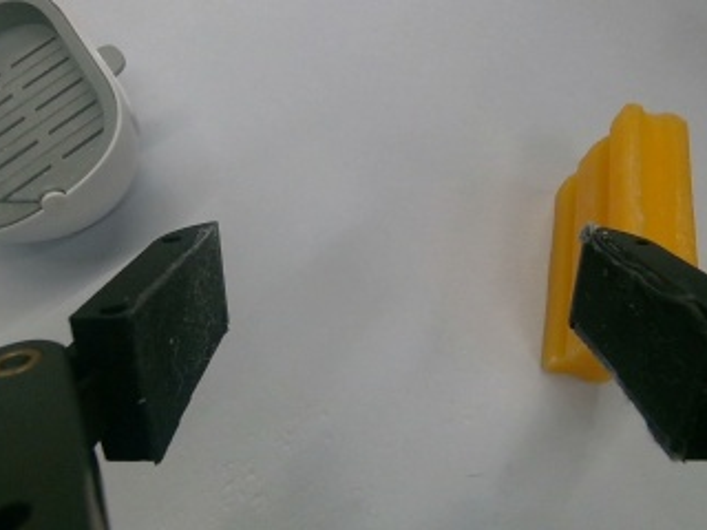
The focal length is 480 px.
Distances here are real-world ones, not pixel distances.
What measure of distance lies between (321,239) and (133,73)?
155 millimetres

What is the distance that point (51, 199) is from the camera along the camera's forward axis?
0.623 ft

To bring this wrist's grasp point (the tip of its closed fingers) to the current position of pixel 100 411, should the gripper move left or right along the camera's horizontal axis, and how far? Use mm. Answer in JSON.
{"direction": "left", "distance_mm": 47}

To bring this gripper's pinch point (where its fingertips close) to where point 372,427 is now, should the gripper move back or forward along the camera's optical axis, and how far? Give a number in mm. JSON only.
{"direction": "forward", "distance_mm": 97}

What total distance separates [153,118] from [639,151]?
245 mm

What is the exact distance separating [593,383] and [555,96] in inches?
6.99

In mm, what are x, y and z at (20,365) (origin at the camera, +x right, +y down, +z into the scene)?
(-49, 15, 72)

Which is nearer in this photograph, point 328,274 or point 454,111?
point 328,274

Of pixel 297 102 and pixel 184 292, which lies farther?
pixel 297 102

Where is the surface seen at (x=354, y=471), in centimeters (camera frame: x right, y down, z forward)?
(0.1, 8.5, 19.7)

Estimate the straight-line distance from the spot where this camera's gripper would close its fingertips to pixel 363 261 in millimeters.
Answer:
131

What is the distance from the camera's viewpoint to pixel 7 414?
0.061m

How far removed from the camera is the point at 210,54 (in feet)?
0.961

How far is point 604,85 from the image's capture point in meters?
0.300

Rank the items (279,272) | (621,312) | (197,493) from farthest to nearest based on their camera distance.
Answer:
1. (279,272)
2. (197,493)
3. (621,312)

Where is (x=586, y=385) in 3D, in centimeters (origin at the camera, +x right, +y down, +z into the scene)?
(10.8, 5.6, 21.8)

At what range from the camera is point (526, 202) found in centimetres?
26.0

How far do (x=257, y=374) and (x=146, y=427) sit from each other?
13.8 centimetres

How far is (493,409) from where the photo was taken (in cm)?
21.1

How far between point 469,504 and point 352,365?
75 mm

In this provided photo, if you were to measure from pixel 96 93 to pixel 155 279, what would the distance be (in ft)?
0.594

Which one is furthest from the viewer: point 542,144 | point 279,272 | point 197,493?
point 542,144

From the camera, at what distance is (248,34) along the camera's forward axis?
0.302 m

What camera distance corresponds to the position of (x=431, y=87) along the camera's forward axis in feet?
0.955

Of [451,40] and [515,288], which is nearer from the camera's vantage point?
[515,288]

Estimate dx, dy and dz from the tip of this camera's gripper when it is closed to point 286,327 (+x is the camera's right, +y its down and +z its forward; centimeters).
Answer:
(-3.9, 3.3, 11.4)

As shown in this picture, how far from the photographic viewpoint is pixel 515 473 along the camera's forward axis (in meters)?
0.200
